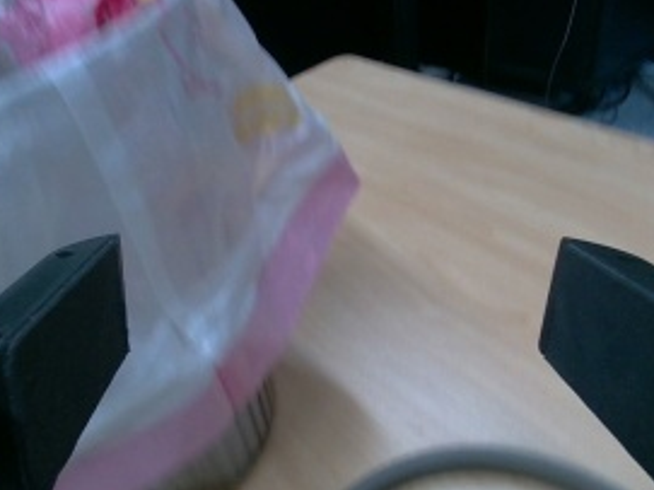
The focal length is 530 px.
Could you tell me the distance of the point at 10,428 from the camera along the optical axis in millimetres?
61

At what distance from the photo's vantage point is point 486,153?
53.0 centimetres

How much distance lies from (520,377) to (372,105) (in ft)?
1.351

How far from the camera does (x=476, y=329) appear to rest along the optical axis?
0.367 metres

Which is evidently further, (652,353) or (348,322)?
(348,322)

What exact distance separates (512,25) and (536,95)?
22.9 centimetres

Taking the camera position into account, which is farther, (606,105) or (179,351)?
(606,105)

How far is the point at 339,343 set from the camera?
14.68 inches

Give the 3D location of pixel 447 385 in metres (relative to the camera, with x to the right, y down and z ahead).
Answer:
(0.075, 0.088, 0.337)

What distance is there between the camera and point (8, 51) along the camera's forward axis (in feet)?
0.867

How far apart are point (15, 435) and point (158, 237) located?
110 mm

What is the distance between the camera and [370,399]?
0.336m

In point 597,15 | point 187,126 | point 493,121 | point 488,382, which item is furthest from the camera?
point 597,15

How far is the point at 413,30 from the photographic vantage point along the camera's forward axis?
1.632 m

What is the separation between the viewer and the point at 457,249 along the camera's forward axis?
431 millimetres

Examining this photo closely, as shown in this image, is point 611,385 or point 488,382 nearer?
point 611,385

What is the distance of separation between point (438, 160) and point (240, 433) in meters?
0.349

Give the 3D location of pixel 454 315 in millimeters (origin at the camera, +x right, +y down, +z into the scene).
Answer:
(89, 49, 379)

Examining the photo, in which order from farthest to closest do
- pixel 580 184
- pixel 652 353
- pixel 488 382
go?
pixel 580 184 > pixel 488 382 > pixel 652 353

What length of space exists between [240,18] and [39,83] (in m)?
0.134

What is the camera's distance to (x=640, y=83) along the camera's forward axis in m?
1.810

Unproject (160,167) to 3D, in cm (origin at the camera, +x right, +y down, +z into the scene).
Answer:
(-5.3, -2.5, 16.3)

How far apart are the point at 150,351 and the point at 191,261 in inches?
1.32
